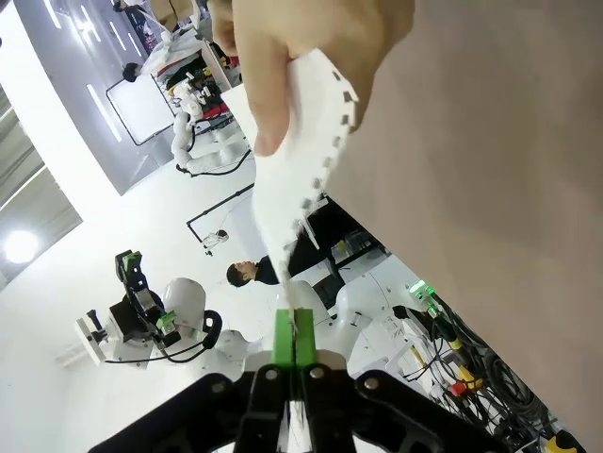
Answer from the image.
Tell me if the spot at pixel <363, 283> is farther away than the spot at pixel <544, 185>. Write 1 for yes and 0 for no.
1
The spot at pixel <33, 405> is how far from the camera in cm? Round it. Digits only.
245
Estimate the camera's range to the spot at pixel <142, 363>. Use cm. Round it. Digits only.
48
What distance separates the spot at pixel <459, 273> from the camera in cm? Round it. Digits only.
36
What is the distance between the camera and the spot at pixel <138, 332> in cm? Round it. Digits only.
46
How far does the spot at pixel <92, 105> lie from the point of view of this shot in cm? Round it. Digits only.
298
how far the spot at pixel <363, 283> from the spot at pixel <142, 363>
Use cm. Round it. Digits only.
52
